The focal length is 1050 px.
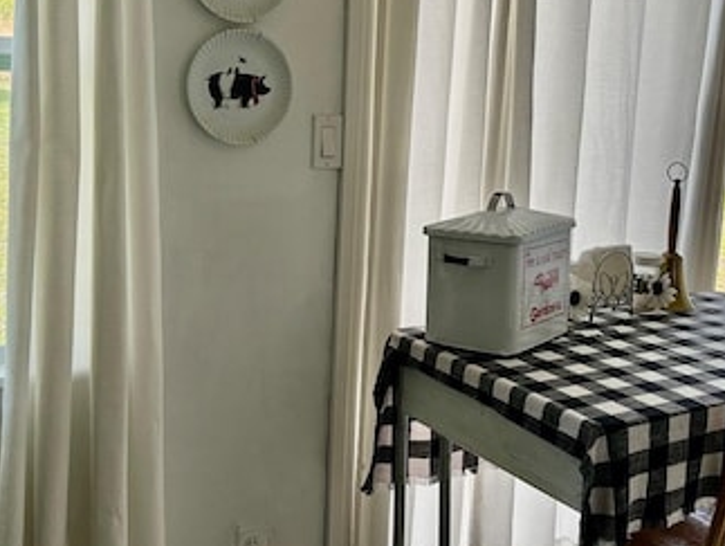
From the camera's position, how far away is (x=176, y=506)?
86.8 inches

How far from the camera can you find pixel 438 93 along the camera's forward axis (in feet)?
7.50

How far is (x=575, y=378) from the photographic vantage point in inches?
72.9

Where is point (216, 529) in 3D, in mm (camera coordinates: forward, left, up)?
(2270, 306, -538)

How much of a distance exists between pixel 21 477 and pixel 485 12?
4.34 ft

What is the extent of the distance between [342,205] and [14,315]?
27.9 inches

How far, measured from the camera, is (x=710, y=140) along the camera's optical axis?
107 inches

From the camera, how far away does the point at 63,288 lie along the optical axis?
1.87 metres

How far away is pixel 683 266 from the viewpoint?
8.30ft

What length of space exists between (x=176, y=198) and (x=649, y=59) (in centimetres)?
128

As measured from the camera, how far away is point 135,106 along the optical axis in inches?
74.6

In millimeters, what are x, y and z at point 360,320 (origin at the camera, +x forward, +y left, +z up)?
(2299, 4, -101)

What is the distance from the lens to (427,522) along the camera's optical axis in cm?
253

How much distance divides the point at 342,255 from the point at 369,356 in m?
0.23

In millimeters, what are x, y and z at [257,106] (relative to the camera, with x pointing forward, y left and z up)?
(2099, 210, 332)

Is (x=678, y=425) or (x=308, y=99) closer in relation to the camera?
(x=678, y=425)

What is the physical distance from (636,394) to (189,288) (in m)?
0.89

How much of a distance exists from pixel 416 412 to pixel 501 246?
15.6 inches

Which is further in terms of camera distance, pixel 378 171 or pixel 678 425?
pixel 378 171

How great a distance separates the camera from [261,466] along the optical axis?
7.52 ft

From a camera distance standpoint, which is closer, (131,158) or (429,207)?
(131,158)
